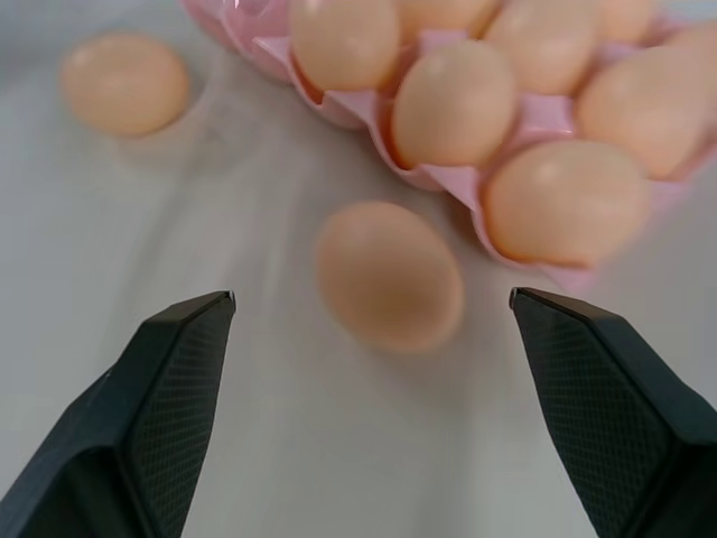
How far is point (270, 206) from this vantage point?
0.172 meters

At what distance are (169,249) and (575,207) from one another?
0.449 feet

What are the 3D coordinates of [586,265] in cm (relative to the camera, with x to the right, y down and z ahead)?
(6.9, -0.1, 13.0)

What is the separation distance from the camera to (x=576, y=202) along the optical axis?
0.122 meters

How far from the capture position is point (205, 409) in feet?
0.267

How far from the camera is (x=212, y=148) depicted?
7.34 inches

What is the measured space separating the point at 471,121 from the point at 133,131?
0.430 ft

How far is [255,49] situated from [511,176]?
10.7 cm

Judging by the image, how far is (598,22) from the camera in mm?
155

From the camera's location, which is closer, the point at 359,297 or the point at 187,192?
the point at 359,297

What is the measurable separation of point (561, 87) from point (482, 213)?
54 mm

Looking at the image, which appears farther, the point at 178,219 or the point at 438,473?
the point at 178,219

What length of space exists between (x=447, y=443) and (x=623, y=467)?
6.3 centimetres

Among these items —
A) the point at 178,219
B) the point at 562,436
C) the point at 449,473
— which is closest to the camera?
the point at 562,436

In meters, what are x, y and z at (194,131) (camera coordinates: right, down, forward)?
(-0.068, -0.059, 0.190)

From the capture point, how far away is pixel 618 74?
0.137 metres

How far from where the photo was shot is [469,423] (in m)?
0.122

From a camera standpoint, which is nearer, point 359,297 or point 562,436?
point 562,436

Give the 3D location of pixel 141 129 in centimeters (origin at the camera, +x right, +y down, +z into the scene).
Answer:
(-8.5, -5.6, 17.6)

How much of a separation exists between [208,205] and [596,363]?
14.7cm

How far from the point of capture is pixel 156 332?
0.071 m

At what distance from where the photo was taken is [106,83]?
159mm

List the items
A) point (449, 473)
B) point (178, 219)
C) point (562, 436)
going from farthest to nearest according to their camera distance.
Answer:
point (178, 219) > point (449, 473) > point (562, 436)
